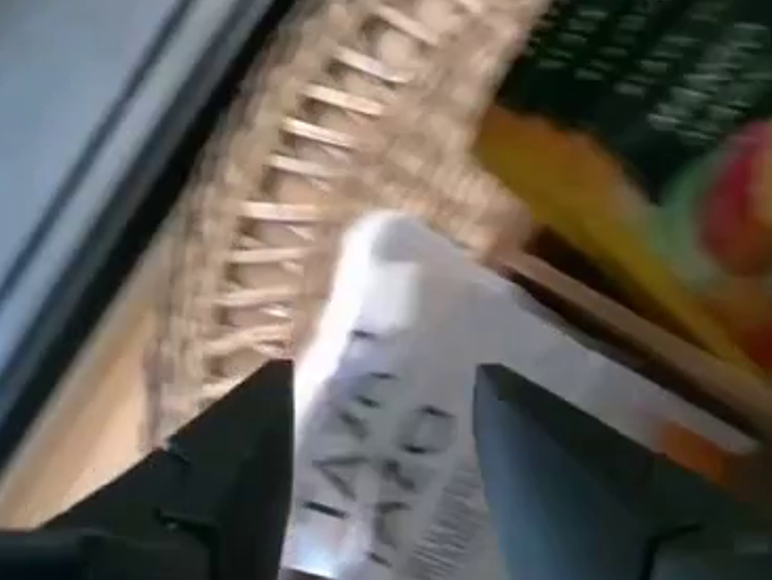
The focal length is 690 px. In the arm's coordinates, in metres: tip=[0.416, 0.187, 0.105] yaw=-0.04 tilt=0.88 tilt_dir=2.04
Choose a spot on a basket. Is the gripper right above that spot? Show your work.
Basket: at (351, 127)
Spot straight below the gripper: (445, 420)
Error right in the picture: about -0.051 m
Error up in the picture: about 0.117 m
Picture right, in the arm's axes = (cos(yaw), sin(yaw)) = (cos(-0.04), sin(-0.04)) = (0.999, -0.040)
Picture up, in the arm's axes = (-sin(yaw), cos(yaw)) = (0.040, 0.999)
Move = error right * picture right + error up * picture up = -0.051 * (0.999, -0.040) + 0.117 * (0.040, 0.999) = (-0.046, 0.119) m
Goal = tip + move = (0.416, 0.187) + (-0.046, 0.119) = (0.370, 0.306) m
Length of the move = sqrt((-0.046)^2 + 0.119^2) = 0.128 m
Lined up (within 0.02 m)? 0.128 >= 0.02, so no
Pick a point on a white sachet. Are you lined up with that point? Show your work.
White sachet: at (391, 420)
Spot straight below the gripper: (445, 420)
Error right in the picture: about -0.009 m
Error up in the picture: about 0.000 m
Picture right, in the arm's axes = (cos(yaw), sin(yaw)) = (cos(-0.04), sin(-0.04)) = (0.999, -0.040)
Picture up, in the arm's axes = (-sin(yaw), cos(yaw)) = (0.040, 0.999)
Move = error right * picture right + error up * picture up = -0.009 * (0.999, -0.040) + 0.000 * (0.040, 0.999) = (-0.009, 0.000) m
Goal = tip + move = (0.416, 0.187) + (-0.009, 0.000) = (0.407, 0.187) m
Length of the move = sqrt((-0.009)^2 + 0.000^2) = 0.009 m
Lined up (within 0.02 m)? 0.009 < 0.02, so yes
